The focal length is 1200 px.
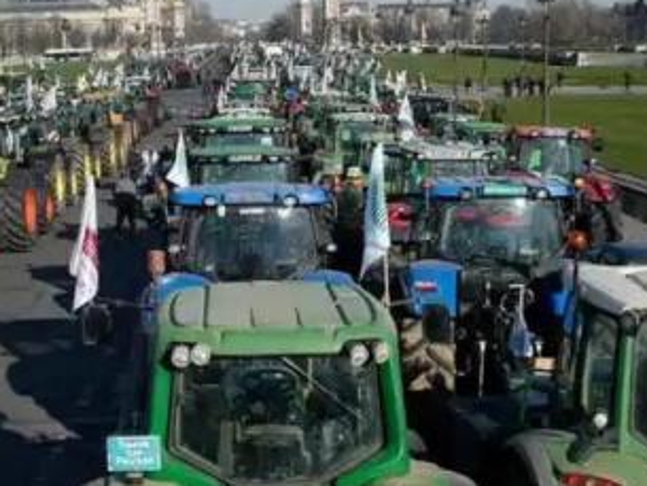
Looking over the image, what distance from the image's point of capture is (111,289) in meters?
17.8

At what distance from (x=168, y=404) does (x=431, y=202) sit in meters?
7.50

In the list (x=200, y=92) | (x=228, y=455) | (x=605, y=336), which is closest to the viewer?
(x=228, y=455)

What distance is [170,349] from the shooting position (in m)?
5.35

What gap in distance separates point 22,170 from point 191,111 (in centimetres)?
3478

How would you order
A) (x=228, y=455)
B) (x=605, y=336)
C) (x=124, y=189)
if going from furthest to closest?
1. (x=124, y=189)
2. (x=605, y=336)
3. (x=228, y=455)

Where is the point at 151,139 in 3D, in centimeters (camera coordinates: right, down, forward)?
(-643, -391, 4481)

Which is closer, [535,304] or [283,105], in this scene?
[535,304]

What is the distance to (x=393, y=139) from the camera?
77.7 feet

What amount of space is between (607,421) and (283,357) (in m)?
1.77

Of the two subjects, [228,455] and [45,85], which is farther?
[45,85]

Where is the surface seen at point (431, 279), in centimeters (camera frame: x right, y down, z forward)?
(100, 34, 1148)

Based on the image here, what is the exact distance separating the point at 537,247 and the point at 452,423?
446cm

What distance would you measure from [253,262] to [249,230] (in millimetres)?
347

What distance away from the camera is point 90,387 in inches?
511

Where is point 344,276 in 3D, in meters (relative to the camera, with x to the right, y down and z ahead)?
(0.17, 0.28, 10.13)

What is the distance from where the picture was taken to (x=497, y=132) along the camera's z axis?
26.5 meters

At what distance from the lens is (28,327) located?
1583 cm

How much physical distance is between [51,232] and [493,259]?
1383 cm

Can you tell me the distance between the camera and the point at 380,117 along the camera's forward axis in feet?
94.4

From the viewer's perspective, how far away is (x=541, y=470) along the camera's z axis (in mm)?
6060

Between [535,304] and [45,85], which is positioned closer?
[535,304]

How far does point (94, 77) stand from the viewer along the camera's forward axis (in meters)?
60.9
